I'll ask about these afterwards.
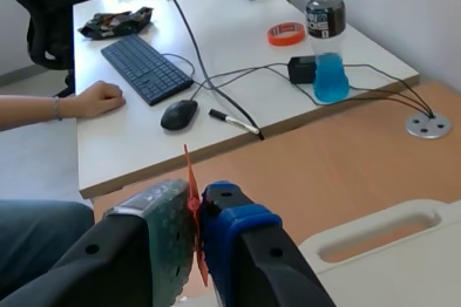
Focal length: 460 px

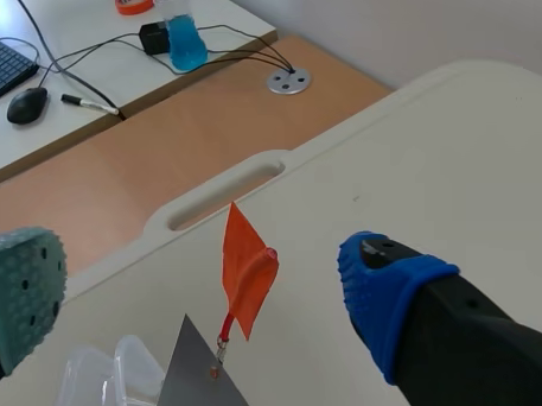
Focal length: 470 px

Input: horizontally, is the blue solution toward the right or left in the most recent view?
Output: left
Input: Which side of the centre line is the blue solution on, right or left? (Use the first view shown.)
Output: right
